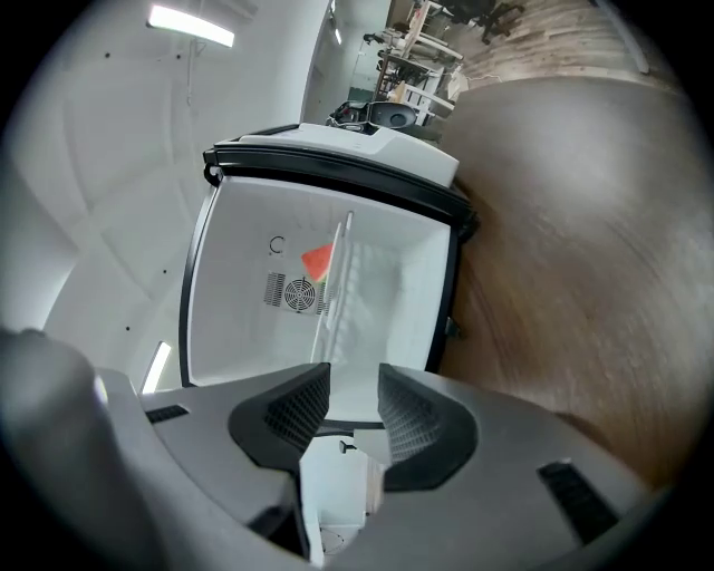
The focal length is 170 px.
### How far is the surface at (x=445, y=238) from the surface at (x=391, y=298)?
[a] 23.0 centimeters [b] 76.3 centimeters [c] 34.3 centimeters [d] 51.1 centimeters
a

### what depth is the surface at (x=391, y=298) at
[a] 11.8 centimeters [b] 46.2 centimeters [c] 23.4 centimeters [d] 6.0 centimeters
b

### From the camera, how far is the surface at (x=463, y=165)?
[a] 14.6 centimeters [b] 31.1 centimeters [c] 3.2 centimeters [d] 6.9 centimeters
b

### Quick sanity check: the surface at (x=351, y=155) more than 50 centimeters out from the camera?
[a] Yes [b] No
b

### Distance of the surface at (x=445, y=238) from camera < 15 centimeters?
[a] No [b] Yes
a

